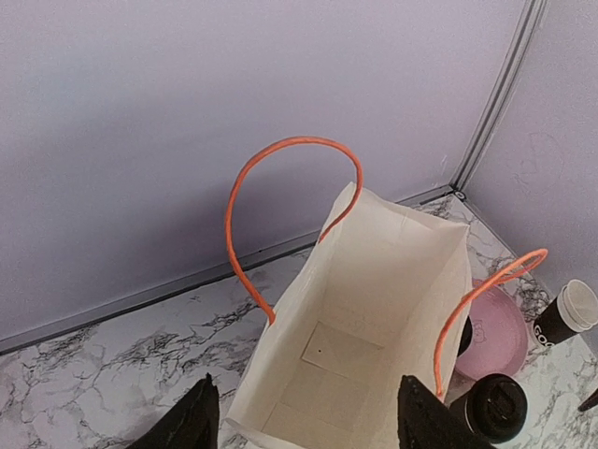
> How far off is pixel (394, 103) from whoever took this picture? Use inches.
It's roughly 18.3in from the lens.
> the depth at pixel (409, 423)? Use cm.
I'd say 7.8cm.
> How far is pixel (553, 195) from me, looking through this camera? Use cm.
Roughly 53.8cm.
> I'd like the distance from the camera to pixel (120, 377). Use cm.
36.8cm from the camera.
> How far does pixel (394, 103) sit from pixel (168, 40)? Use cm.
approx 35.0cm
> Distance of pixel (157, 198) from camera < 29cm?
nope
